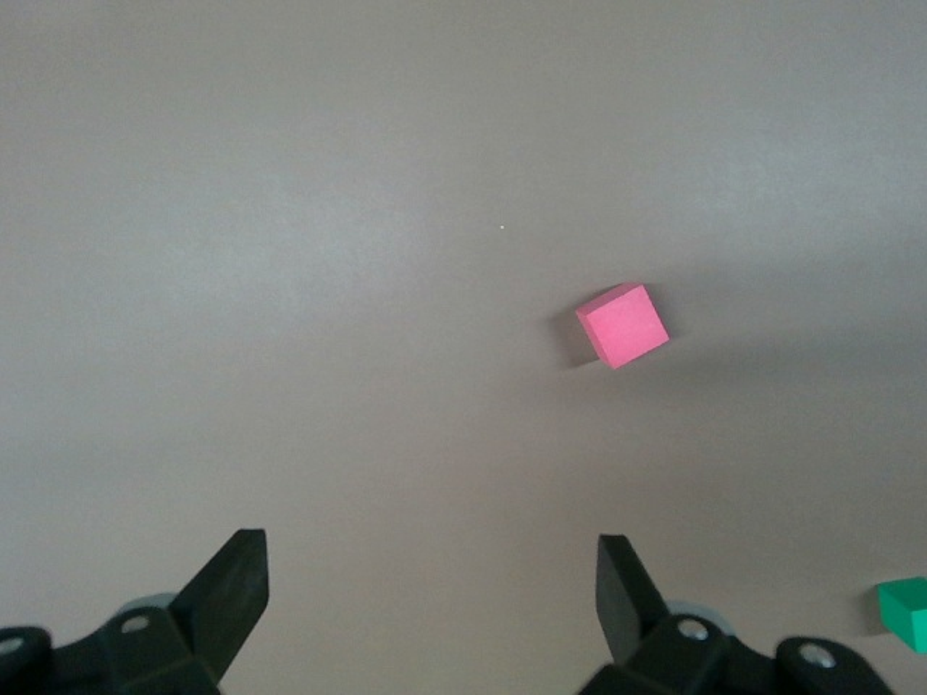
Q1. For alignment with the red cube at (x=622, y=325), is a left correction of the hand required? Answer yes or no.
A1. No.

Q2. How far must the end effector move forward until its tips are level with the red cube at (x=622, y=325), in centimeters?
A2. Depth-wise, along the approach, the red cube at (x=622, y=325) lies in front of the fingers by 37.1 centimeters.

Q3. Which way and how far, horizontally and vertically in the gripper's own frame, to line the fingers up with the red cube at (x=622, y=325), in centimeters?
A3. The in-plane displacement from the gripper axis to the red cube at (x=622, y=325) amounts to 15.5 centimeters to the right and 5.7 centimeters up.

